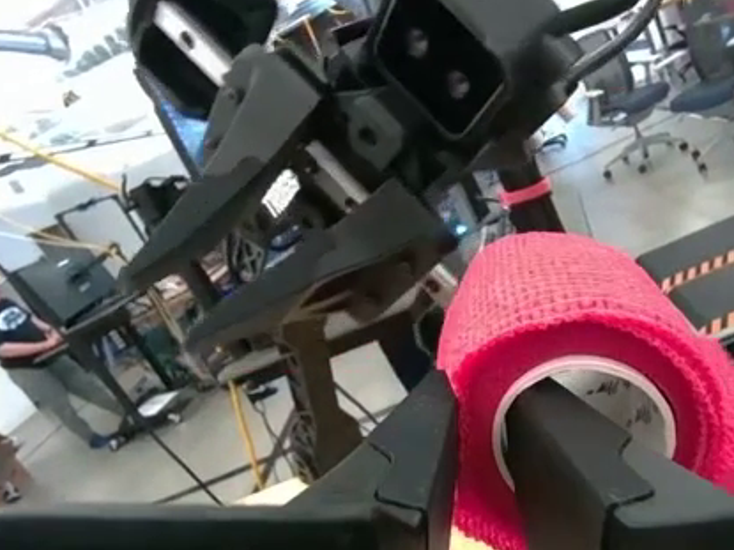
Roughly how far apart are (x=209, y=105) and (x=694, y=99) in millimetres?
4531

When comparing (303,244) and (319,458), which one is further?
(319,458)

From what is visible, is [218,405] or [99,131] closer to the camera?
[218,405]

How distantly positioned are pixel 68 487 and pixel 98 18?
331.8cm

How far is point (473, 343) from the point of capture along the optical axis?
95 mm

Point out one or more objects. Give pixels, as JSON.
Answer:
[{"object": "red roll", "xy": [589, 386]}]

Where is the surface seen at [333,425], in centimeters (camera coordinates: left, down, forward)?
(3.8, 17.9, 68.6)

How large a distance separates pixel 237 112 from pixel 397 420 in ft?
0.470

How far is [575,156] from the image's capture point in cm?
470.3

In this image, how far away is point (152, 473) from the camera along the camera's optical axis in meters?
3.617

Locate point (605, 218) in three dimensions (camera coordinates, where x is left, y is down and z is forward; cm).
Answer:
(-165.6, -39.3, 381.6)

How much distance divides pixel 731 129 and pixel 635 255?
161.6 centimetres

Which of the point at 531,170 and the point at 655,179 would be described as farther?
the point at 655,179

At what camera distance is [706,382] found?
0.089 m

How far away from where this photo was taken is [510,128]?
0.186 metres

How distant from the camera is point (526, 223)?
58.1 cm

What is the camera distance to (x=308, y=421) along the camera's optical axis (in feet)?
2.234

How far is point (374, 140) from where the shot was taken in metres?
0.198
